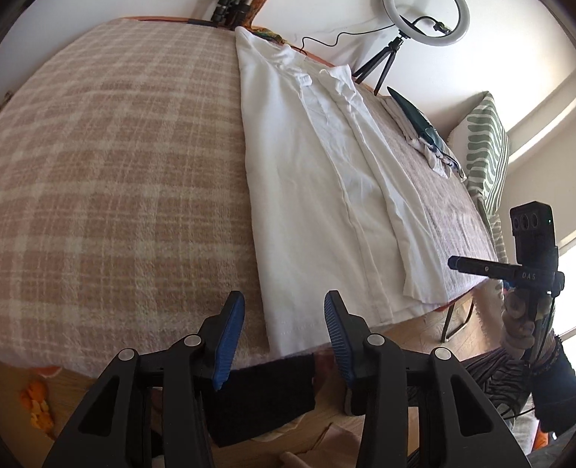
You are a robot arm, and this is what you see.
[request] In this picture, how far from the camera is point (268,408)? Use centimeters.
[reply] 35.5 cm.
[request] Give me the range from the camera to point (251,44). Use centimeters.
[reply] 29.3 cm.
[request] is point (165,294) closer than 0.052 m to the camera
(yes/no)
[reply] No.
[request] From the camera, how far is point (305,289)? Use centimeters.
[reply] 13.3 cm.
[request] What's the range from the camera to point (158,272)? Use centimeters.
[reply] 10.8 cm.
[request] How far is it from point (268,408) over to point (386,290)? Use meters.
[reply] 0.364 m.
